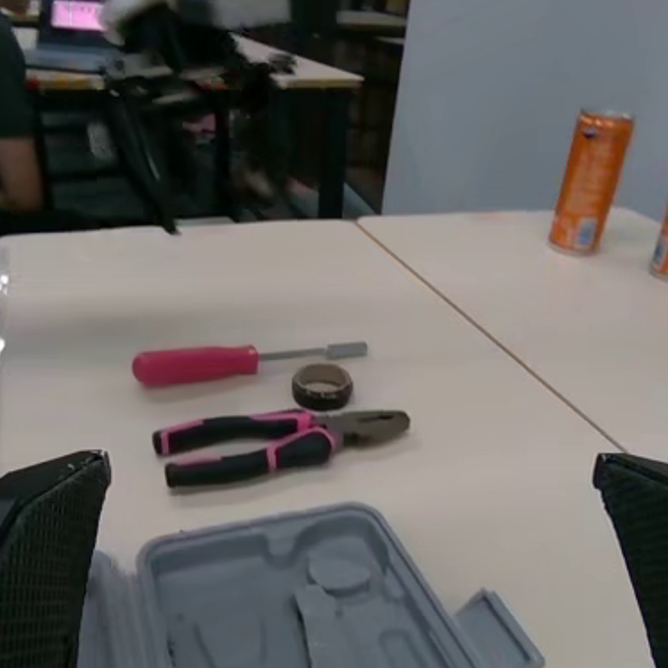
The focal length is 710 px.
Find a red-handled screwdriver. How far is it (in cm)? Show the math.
Position in the image: (183, 364)
Edge pixels: (133, 370), (367, 352)
Size in the image = sqrt((367 - 133)^2 + (370 - 352)^2) = 235 px
Real size ≈ 16.8 cm
Distance from the camera = focal length * real size / size in the image = 710 * 16.8 / 235 = 50.8 cm
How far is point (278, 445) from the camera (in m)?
0.39
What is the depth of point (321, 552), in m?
0.33
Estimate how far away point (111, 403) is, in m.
0.45
